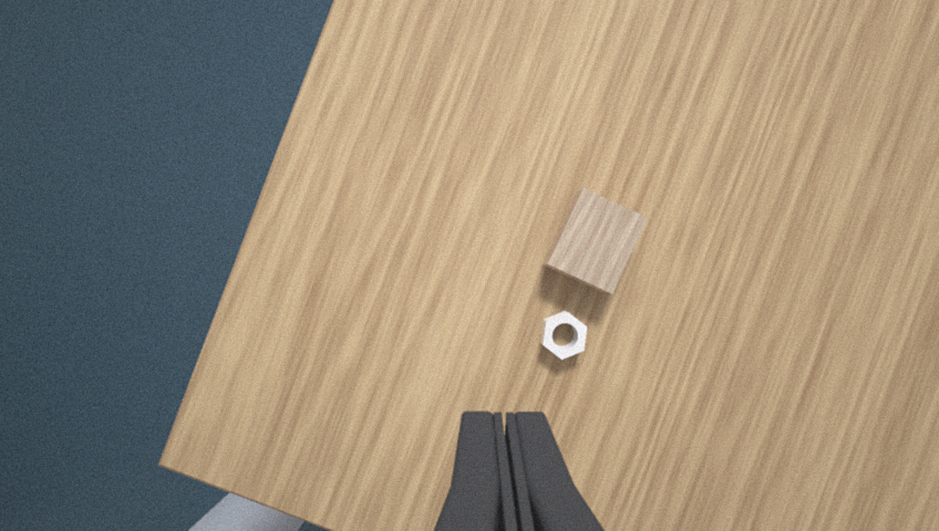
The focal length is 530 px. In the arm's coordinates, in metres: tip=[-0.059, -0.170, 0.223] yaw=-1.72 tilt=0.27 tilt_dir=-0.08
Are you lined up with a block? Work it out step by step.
Block: pixel (595, 240)
Where the gripper would land: (487, 357)
Gap right in the picture ≈ 0.048 m
Gap up in the picture ≈ 0.057 m
Picture right, in the arm's axes = (cos(yaw), sin(yaw)) = (cos(-1.72), sin(-1.72)) = (-0.149, -0.989)
Picture up, in the arm's axes = (-sin(yaw), cos(yaw)) = (0.989, -0.149)
Move = gap right × picture right + gap up × picture up = 0.048 × (-0.149, -0.989) + 0.057 × (0.989, -0.149) = (0.049, -0.056) m
Target = tip + move = (-0.059, -0.170) + (0.049, -0.056) = (-0.010, -0.226) m
Length of the move = √(0.049² + (-0.056)²) = 0.074 m
Lined up (within 0.02 m)? 0.074 ≥ 0.02, so no
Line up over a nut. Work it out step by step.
Nut: pixel (576, 341)
Where the gripper would land: (487, 357)
Gap right in the picture ≈ 0.041 m
Gap up in the picture ≈ 0.009 m
Picture right, in the arm's axes = (cos(yaw), sin(yaw)) = (cos(-1.72), sin(-1.72)) = (-0.149, -0.989)
Picture up, in the arm's axes = (-sin(yaw), cos(yaw)) = (0.989, -0.149)
Move = gap right × picture right + gap up × picture up = 0.041 × (-0.149, -0.989) + 0.009 × (0.989, -0.149) = (0.003, -0.042) m
Target = tip + move = (-0.059, -0.170) + (0.003, -0.042) = (-0.056, -0.212) m
Length of the move = √(0.003² + (-0.042)²) = 0.042 m
Lined up before the move (within 0.02 m)? 0.042 ≥ 0.02, so no
